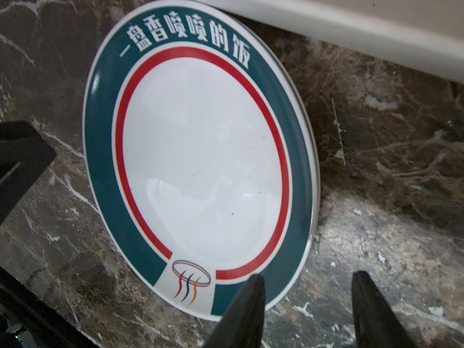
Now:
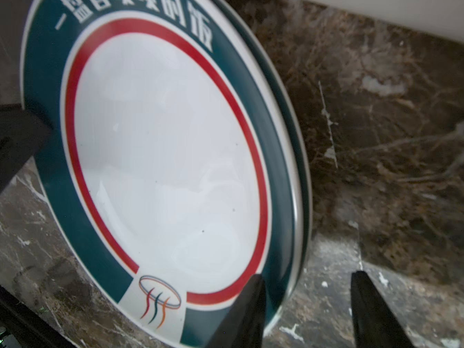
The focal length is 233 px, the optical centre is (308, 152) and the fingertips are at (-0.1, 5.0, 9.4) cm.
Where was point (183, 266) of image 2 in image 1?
[212, 249]
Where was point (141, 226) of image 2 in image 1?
[177, 216]
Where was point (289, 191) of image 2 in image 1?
[307, 178]
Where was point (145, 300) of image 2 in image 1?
[178, 282]
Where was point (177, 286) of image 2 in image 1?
[207, 267]
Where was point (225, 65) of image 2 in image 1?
[258, 78]
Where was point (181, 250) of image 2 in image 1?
[212, 236]
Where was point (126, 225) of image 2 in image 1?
[162, 217]
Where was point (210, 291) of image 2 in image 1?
[237, 268]
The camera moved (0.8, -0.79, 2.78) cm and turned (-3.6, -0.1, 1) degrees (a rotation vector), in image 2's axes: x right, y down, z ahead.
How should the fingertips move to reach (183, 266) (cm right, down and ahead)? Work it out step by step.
In image 1: (212, 249)
Lens distortion: small
Without the rotation = (212, 249) rotated by (3.6, 0.1, -1) degrees = (216, 234)
Parallax in x = 216 - 183 = 33 px
Pixels from centre = 216 - 308 = -92 px
Depth = (focal length * move right - pixels from centre * move ahead) / parallax = (233 * 0.8 - (-92) * 2.78) / 33 = (186.4 - (-255.76)) / 33 = 442.16 / 33 = 13.4 cm
Right of the camera: about -7.3 cm
Down from the camera: about 6.1 cm
Offset = (right, down, depth) - fingertips = (-7.3, 6.1, 13.4) - (-0.1, 5.0, 9.4) = (-7.2, 1.1, 4.0) cm
If I closed now, would that point be between the fingertips? no
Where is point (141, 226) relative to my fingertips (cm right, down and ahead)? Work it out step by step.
In image 1: (177, 216)
Lens distortion: small
Without the rotation = (177, 216) rotated by (3.6, 0.1, -1) degrees = (181, 203)
Parallax in x = 181 - 141 = 40 px
Pixels from centre = 181 - 308 = -127 px
Depth = (focal length * move right - pixels from centre * move ahead) / parallax = (233 * 0.8 - (-127) * 2.78) / 40 = (186.4 - (-353.06)) / 40 = 539.46 / 40 = 13.5 cm
Right of the camera: about -9.8 cm
Down from the camera: about 4.0 cm
Offset = (right, down, depth) - fingertips = (-9.8, 4.0, 13.5) - (-0.1, 5.0, 9.4) = (-9.7, -1.0, 4.1) cm
If I closed now, would that point be between the fingertips? no
